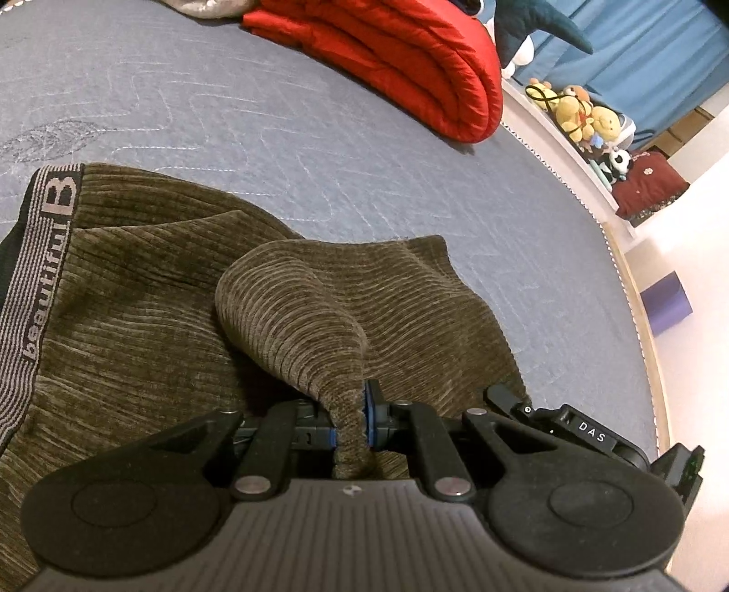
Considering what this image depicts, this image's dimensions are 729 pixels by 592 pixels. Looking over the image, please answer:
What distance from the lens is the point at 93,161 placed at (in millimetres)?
252

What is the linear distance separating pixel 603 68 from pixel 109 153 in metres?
2.33

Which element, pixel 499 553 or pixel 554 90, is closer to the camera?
pixel 499 553

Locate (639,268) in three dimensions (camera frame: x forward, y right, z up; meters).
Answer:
(1.300, 1.404, 0.192)

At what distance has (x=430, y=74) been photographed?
59.4 cm

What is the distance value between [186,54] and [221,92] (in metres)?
0.15

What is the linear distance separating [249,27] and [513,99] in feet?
3.29

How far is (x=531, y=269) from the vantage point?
613mm

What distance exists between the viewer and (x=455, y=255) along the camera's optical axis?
1.600ft

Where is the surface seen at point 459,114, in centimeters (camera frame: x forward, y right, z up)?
(65.1, 21.5, 42.6)

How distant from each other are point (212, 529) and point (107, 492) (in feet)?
0.09

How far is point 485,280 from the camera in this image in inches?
19.69

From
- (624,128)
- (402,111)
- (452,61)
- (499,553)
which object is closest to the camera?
(499,553)

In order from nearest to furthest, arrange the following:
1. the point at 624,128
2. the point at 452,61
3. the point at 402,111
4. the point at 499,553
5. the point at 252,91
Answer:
the point at 499,553
the point at 252,91
the point at 452,61
the point at 402,111
the point at 624,128

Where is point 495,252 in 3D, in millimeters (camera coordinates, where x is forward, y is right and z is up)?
(561, 233, 95)

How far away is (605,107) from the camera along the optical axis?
3.793ft

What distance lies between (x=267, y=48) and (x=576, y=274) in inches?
36.27

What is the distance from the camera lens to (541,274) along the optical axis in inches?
24.87

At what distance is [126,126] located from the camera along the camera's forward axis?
0.962 feet

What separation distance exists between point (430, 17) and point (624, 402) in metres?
0.96

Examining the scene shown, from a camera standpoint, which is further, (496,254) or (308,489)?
(496,254)

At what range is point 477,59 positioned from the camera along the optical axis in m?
0.53

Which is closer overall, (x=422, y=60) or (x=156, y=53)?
(x=156, y=53)
